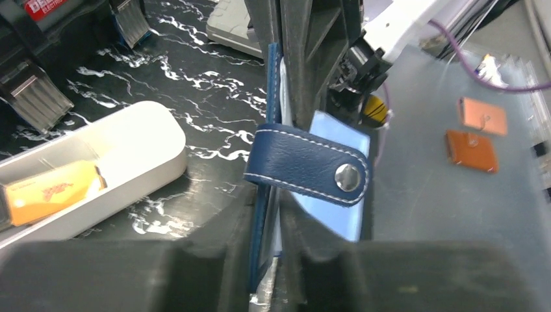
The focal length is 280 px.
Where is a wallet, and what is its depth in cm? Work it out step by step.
Location: (471, 153)
Endpoints: (446, 144), (496, 156)
Size in the image = √((496 − 446)² + (156 − 144)²) = 51 px
Actual size ≈ 11.2 cm
Distance = focal length × actual size ÷ size in the image = 280 × 11.2 ÷ 51 = 61.5 cm
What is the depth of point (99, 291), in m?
0.030
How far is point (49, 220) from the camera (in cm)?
31.6
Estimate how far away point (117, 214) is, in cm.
40.7
